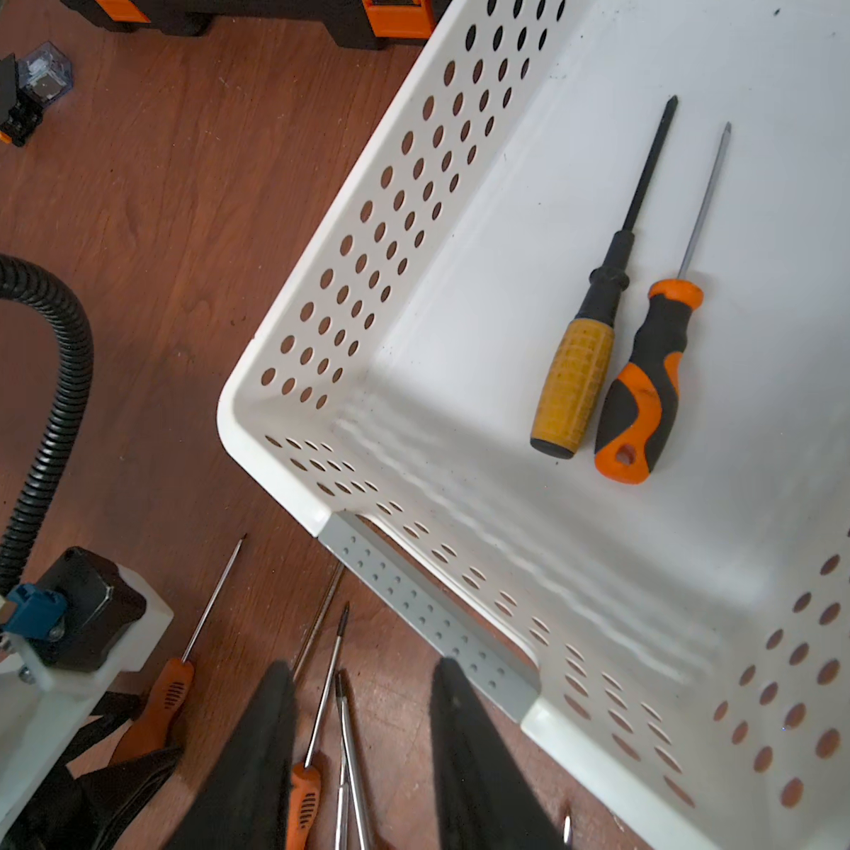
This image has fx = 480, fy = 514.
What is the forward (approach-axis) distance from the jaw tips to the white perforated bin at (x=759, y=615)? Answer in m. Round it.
0.06 metres from the fingertips.

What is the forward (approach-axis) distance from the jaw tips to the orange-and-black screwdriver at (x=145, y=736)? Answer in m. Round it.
0.10 metres from the fingertips.

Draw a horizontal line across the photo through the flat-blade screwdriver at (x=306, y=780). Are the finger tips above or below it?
In the photo, the finger tips are above the flat-blade screwdriver at (x=306, y=780).

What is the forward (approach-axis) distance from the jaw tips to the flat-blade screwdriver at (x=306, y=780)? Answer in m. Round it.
0.07 metres from the fingertips.

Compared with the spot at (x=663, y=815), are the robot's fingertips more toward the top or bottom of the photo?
The robot's fingertips are nearer the top of the photo than the spot at (x=663, y=815).

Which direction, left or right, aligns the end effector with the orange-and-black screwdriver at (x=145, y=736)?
The orange-and-black screwdriver at (x=145, y=736)? left.

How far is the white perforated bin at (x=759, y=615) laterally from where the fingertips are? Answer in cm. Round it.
Approximately 15 centimetres right.

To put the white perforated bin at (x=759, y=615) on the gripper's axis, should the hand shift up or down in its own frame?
In the tool frame, the vertical direction toward the white perforated bin at (x=759, y=615) is down.

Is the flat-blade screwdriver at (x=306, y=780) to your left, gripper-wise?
yes

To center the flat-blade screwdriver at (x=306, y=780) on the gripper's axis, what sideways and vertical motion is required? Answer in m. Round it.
The gripper should go 0.03 metres left and 0.16 metres down.

